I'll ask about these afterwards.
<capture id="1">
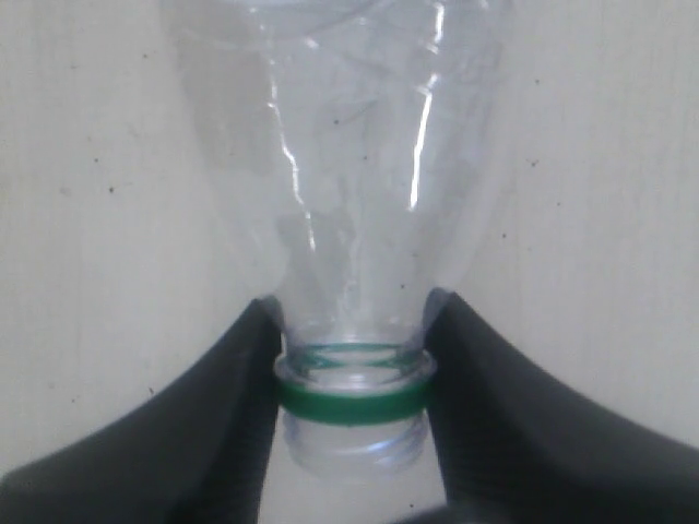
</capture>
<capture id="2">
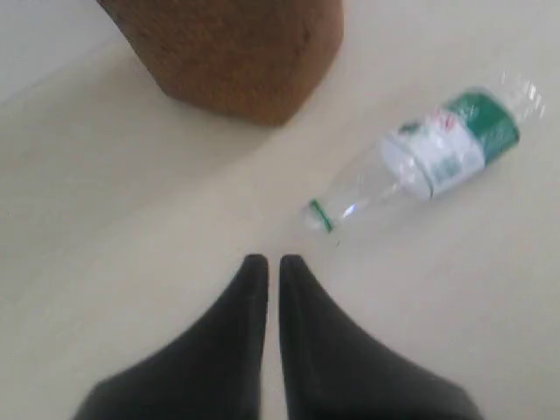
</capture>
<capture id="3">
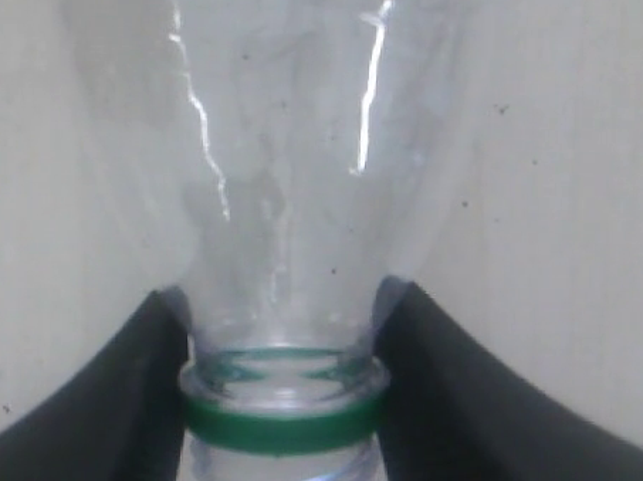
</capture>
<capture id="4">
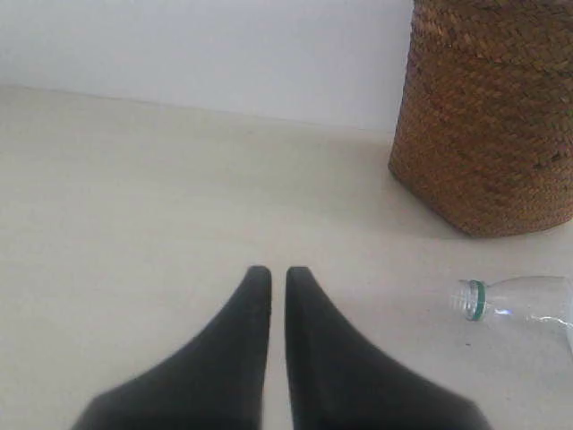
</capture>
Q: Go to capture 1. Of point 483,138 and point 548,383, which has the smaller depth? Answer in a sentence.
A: The closer one is point 548,383.
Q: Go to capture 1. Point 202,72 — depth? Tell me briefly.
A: Estimated at 15.2 cm.
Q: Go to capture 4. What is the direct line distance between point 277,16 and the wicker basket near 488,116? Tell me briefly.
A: 32.8 cm
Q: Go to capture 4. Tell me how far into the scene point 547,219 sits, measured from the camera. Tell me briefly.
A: 46.1 cm.
